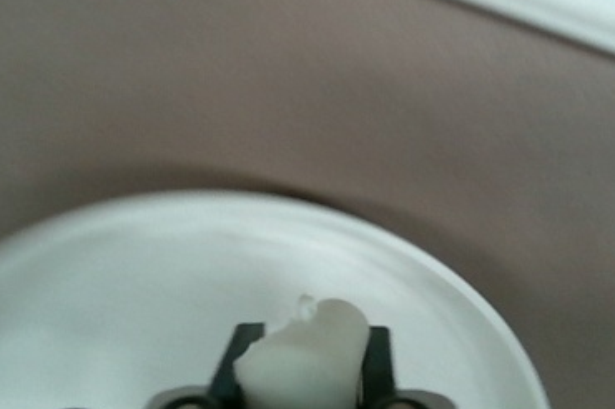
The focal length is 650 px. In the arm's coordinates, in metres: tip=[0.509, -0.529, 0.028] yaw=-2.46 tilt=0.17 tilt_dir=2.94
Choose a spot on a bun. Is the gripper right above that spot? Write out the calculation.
Bun: pixel (305, 398)
Spot straight below the gripper: (310, 388)
Gap right in the image ≈ -0.002 m
Gap up in the image ≈ 0.023 m
Image right, in the arm's axes = (cos(yaw), sin(yaw)) = (cos(-2.46), sin(-2.46)) = (-0.777, -0.630)
Image up, in the arm's axes = (-sin(yaw), cos(yaw)) = (0.630, -0.777)
Move = gap right · image right + gap up · image up = -0.002 · (-0.777, -0.630) + 0.023 · (0.630, -0.777) = (0.016, -0.017) m
Goal = tip + move = (0.509, -0.529) + (0.016, -0.017) = (0.525, -0.546) m
Distance to move = √(0.016² + (-0.017)²) = 0.023 m
Lined up (within 0.02 m)? 0.023 ≥ 0.02, so no
